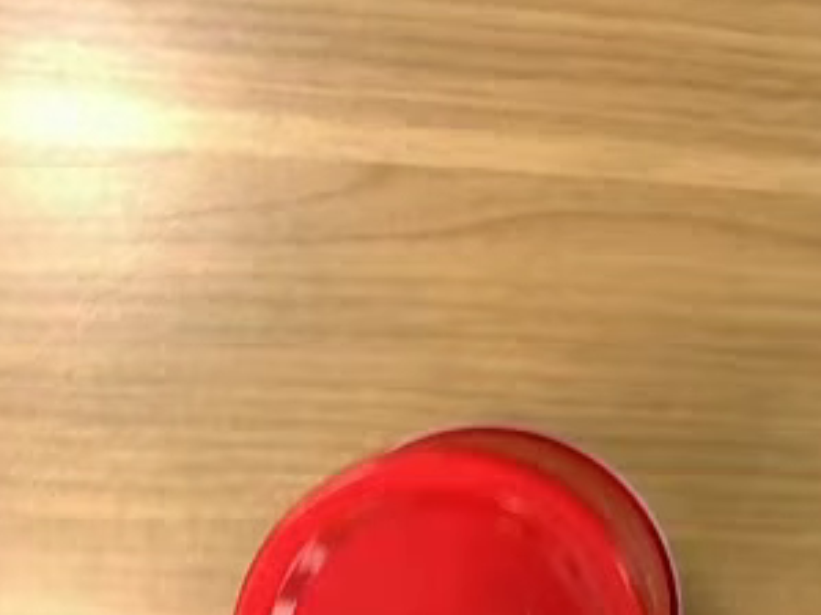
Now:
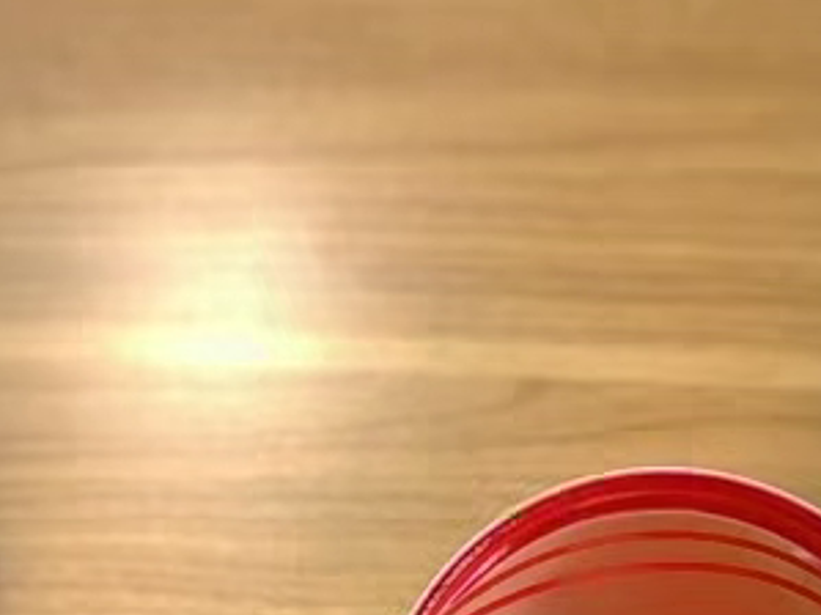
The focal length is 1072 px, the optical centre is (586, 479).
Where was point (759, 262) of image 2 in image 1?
[640, 37]
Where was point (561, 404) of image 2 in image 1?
[411, 195]
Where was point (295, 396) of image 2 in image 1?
[93, 177]
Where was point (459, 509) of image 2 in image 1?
[293, 313]
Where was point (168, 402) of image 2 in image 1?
out of view
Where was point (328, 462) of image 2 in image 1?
[135, 256]
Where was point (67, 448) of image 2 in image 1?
out of view
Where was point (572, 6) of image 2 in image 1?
out of view
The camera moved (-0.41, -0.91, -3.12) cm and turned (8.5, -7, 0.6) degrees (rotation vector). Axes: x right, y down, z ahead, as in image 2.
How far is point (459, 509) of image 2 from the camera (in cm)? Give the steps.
Match in image 1: (293, 313)
Lens distortion: small
With the camera's turn undone = (293, 313) rotated by (-8.5, 7, -0.6) degrees = (432, 478)
Disparity in y = 478 − 509 = -31 px
Pixels from centre = 478 − 479 = -1 px
Depth = (focal length × move down − pixels from centre × move ahead) ÷ disparity = (1072 × (-0.91) − (-1) × (-3.12)) ÷ (-31) = (-975.52 − 3.12) ÷ (-31) = -978.64 ÷ (-31) = 31.6 cm
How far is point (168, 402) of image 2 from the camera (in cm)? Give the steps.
Match in image 1: out of view, so can't triangulate
Depth ≈ 32.8 cm
